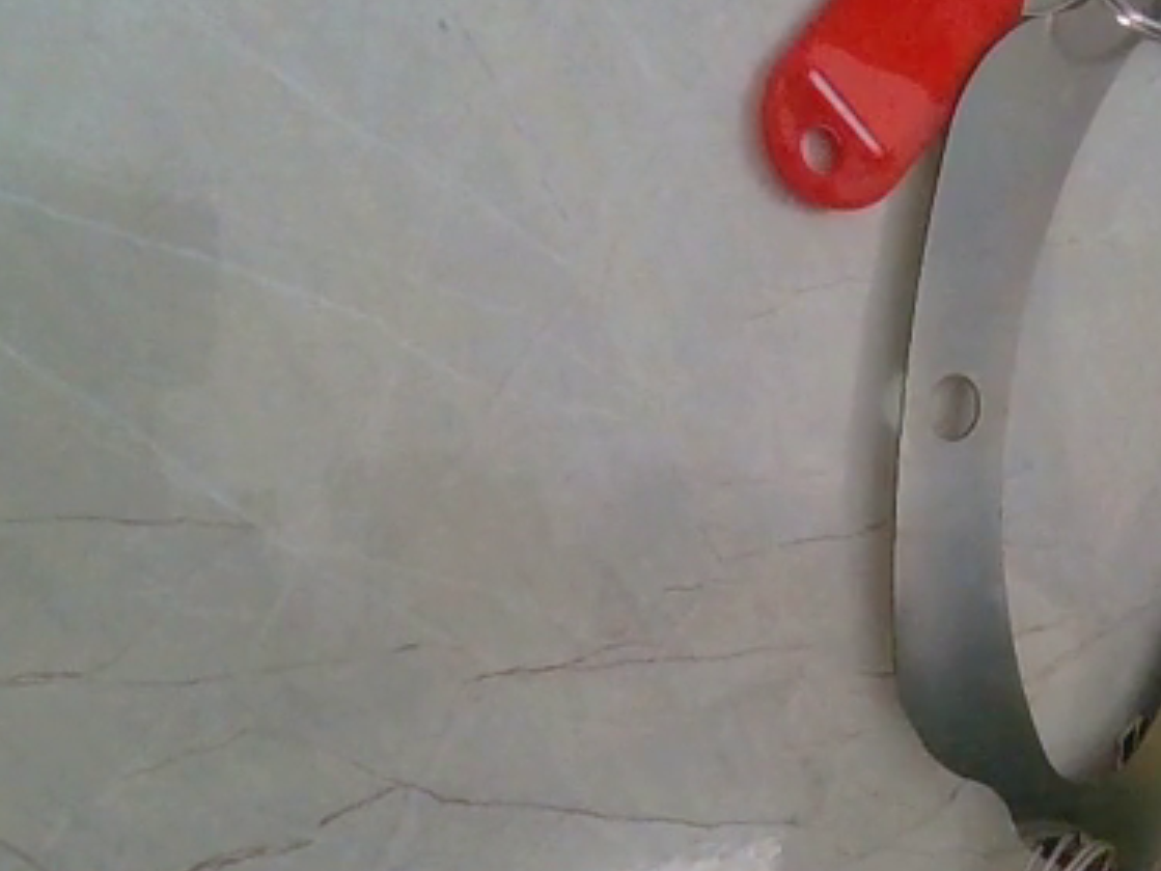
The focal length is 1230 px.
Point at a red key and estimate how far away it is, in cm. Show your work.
Pixel: (860, 97)
Edges: (823, 9), (950, 110)
Size in pixels = sqrt((950 - 823)**2 + (110 - 9)**2) = 162 px
True size ~ 2.2 cm
Depth = focal length * true size / size in pixels = 1230 * 2.2 / 162 = 16.7 cm
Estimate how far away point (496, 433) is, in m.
0.15
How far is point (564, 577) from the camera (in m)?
0.15
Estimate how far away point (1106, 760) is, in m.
0.21
